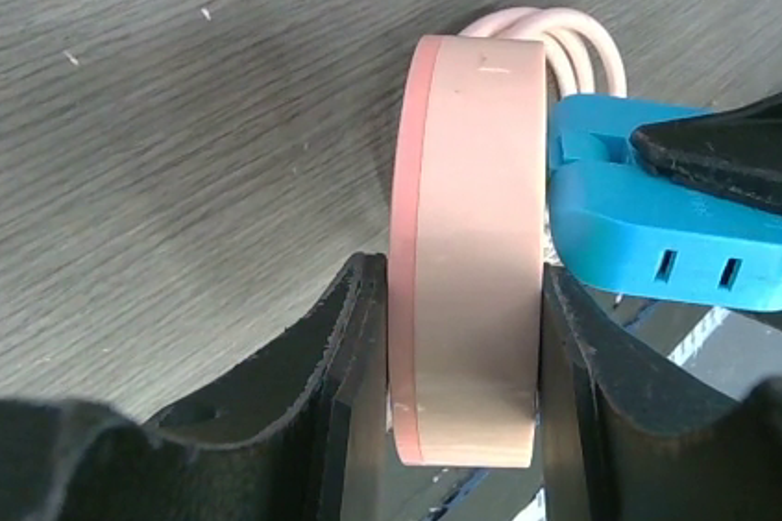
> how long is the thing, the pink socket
3.2 inches
